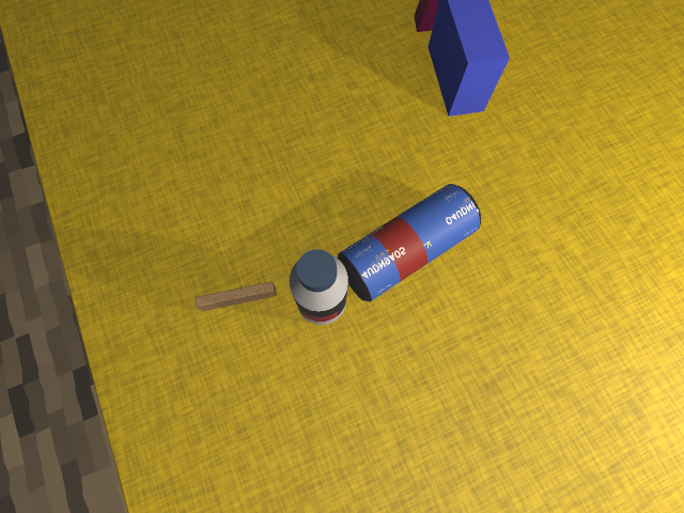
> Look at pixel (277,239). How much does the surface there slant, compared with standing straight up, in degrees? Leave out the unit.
90
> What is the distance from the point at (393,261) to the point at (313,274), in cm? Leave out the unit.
8.9
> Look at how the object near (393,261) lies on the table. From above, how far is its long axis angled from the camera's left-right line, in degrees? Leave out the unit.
34
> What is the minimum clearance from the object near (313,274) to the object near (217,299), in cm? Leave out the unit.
1.9
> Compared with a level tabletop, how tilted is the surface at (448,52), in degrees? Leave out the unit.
90
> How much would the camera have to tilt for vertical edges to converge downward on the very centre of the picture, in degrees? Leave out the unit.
19
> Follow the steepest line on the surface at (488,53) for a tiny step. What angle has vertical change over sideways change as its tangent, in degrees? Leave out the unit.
0
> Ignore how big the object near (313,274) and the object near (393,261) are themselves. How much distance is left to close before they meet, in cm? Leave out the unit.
0.6
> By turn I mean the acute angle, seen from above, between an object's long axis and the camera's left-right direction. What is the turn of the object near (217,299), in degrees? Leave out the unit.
12
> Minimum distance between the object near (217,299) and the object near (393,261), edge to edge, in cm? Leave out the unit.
6.2
